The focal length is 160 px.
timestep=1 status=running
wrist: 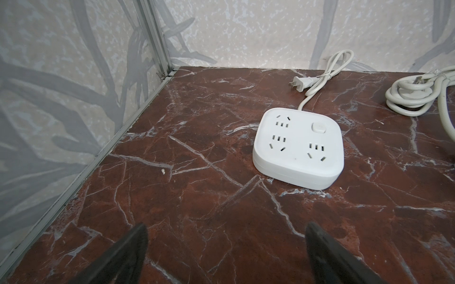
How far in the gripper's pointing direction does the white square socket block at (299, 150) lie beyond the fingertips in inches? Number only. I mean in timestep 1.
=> 3.8
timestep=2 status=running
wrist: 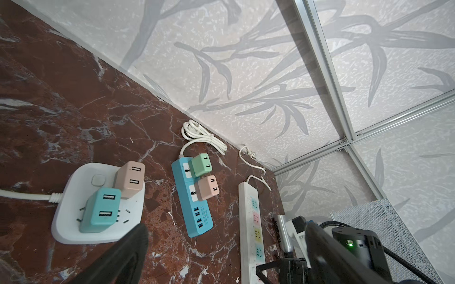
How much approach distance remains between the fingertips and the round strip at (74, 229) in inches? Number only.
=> 2.8
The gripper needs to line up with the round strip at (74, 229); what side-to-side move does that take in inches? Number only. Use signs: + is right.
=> -7.3
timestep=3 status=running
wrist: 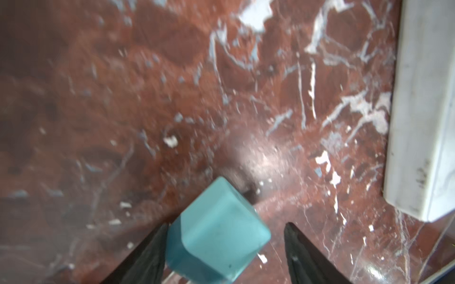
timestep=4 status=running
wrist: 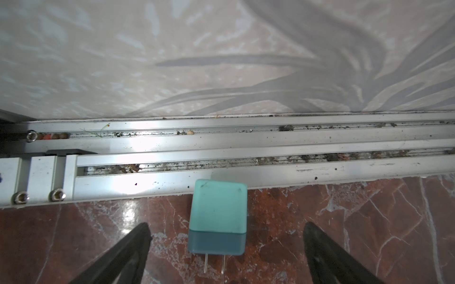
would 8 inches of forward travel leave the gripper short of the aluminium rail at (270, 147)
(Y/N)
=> N
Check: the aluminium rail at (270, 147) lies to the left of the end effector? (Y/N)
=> N
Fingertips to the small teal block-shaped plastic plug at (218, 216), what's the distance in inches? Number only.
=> 0.8
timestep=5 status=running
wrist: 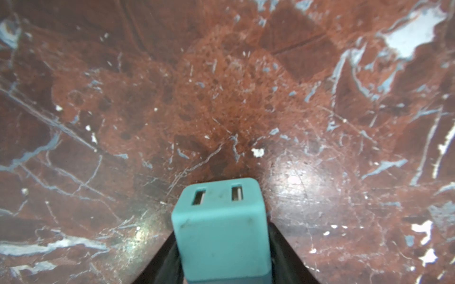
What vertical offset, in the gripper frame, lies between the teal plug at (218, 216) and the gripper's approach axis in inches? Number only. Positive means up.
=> 1.3
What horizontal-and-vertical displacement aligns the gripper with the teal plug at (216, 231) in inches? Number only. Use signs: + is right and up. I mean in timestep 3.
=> -0.2, 0.6
